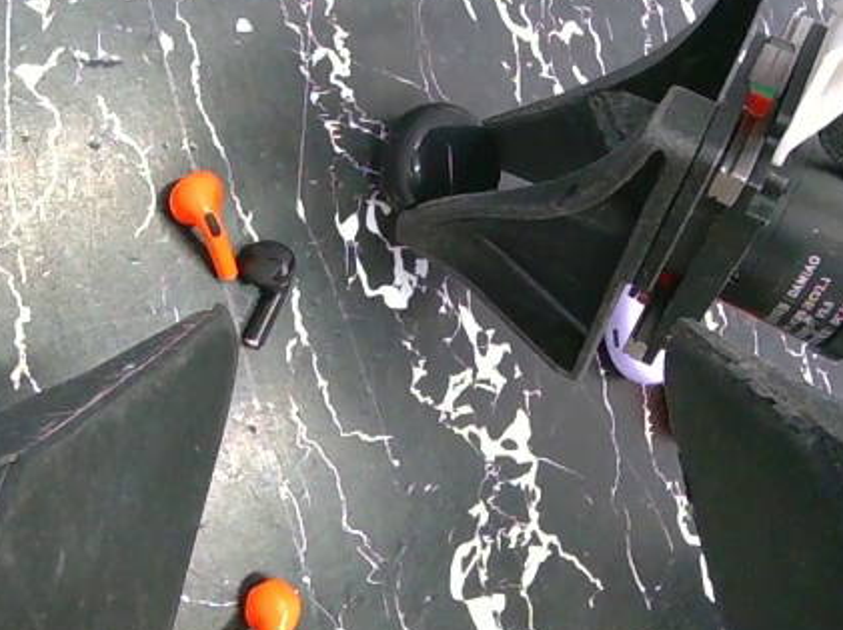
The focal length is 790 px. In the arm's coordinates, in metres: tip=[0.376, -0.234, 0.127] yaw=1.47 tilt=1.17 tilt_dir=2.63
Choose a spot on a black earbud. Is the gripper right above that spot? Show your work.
Black earbud: pixel (265, 265)
Spot straight below the gripper: (192, 332)
Offset right in the picture: about 0.018 m
Offset up in the picture: about 0.021 m
Picture right, in the arm's axes = (cos(yaw), sin(yaw)) = (cos(1.47), sin(1.47)) = (0.101, 0.995)
Picture up, in the arm's axes = (-sin(yaw), cos(yaw)) = (-0.995, 0.101)
Move = offset right * picture right + offset up * picture up = 0.018 * (0.101, 0.995) + 0.021 * (-0.995, 0.101) = (-0.019, 0.020) m
New position = tip + move = (0.376, -0.234) + (-0.019, 0.020) = (0.357, -0.214) m
Length of the move = sqrt((-0.019)^2 + 0.020^2) = 0.028 m
Lined up (within 0.02 m)? 0.028 >= 0.02, so no
